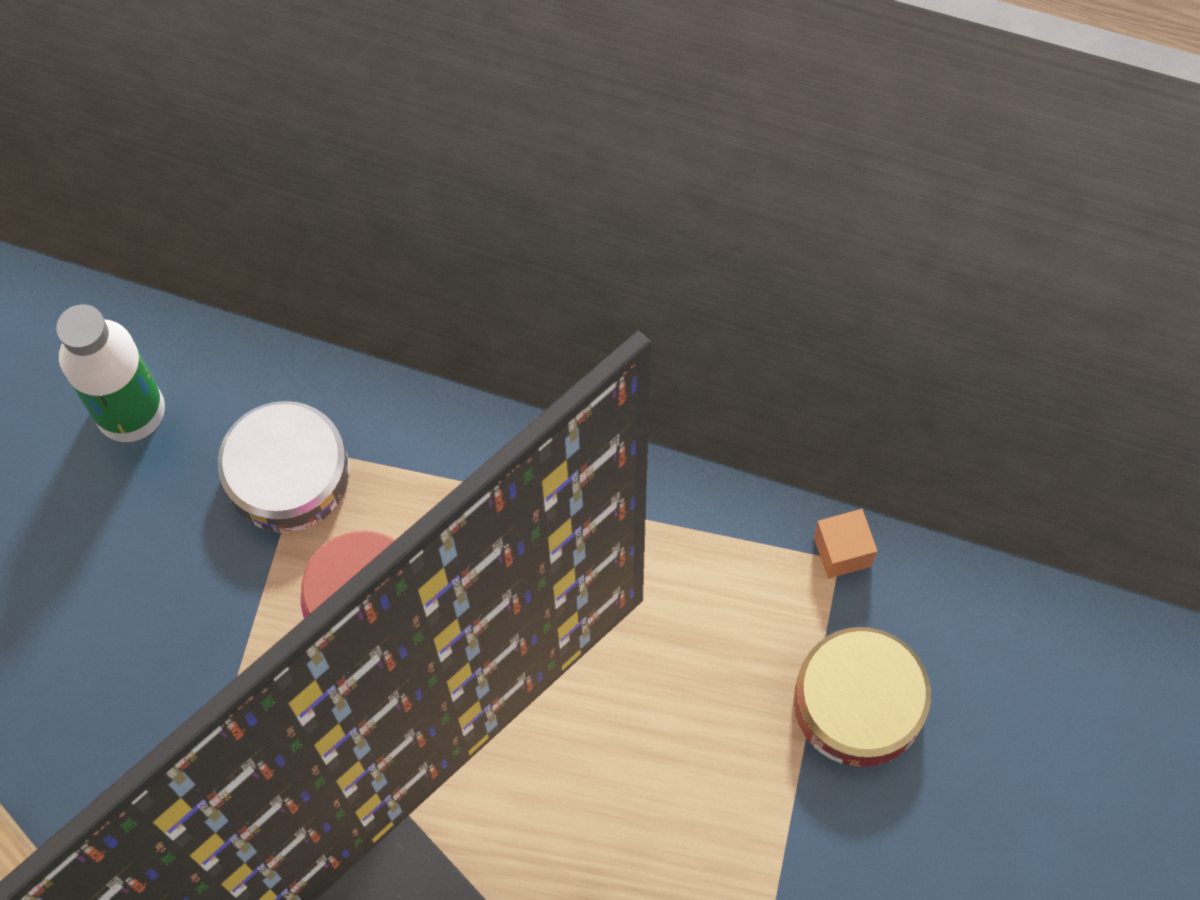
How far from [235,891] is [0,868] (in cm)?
26.8

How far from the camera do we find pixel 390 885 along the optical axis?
1203mm

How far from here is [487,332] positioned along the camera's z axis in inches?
73.87

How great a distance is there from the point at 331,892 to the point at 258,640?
17.7 cm

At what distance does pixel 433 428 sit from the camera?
133.3 centimetres

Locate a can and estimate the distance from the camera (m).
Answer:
(284, 466), 1.285 m

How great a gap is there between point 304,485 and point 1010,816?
0.506 meters

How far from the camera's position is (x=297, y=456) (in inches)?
50.68

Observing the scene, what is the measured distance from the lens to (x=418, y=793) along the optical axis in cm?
109.2

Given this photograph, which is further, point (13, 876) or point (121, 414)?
point (121, 414)

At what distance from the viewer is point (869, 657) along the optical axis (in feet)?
4.034

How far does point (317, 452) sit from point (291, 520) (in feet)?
0.159

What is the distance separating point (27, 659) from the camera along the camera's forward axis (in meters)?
1.272

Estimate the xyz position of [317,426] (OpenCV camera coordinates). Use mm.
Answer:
(-190, -16, 1296)

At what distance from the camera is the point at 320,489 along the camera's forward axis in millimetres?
1278

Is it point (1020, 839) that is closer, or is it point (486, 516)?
point (486, 516)

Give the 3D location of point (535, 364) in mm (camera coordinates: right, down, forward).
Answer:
(-64, -85, 1908)

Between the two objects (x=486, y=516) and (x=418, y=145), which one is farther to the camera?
(x=418, y=145)
